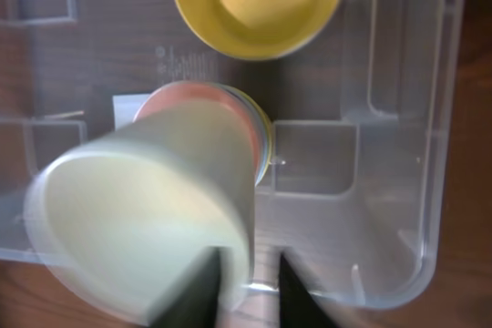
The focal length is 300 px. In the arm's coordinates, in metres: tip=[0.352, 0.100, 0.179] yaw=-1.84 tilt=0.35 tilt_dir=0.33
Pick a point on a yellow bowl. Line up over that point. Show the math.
Yellow bowl: pixel (255, 30)
Spot straight below the gripper: (288, 172)
Gap right in the image ≈ -0.026 m
Gap up in the image ≈ 0.122 m
Image right, in the arm's axes = (cos(yaw), sin(yaw)) = (cos(-1.84), sin(-1.84)) = (-0.266, -0.964)
Image up, in the arm's axes = (-sin(yaw), cos(yaw)) = (0.964, -0.266)
Move = gap right × image right + gap up × image up = -0.026 × (-0.266, -0.964) + 0.122 × (0.964, -0.266) = (0.125, -0.007) m
New position = tip + move = (0.352, 0.100) + (0.125, -0.007) = (0.477, 0.093) m
Distance to move = √(0.125² + (-0.007)²) = 0.125 m
Lined up before the move (within 0.02 m)? 0.125 ≥ 0.02, so no
